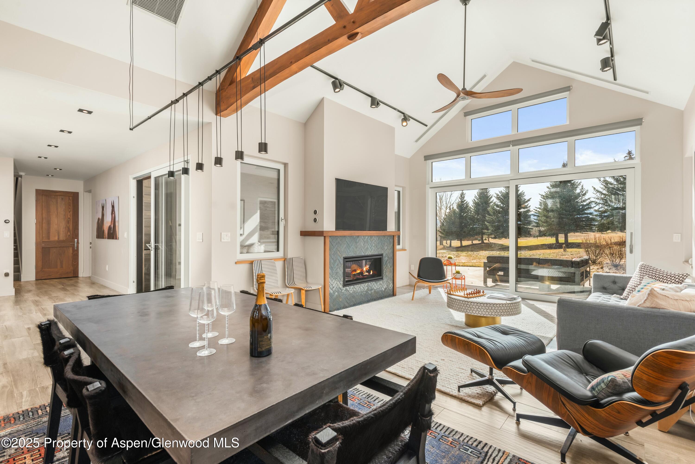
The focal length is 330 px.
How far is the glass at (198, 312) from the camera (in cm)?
144.7
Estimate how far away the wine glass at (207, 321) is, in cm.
131.5
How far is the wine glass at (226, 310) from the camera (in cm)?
148.6
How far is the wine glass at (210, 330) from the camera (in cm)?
153.9
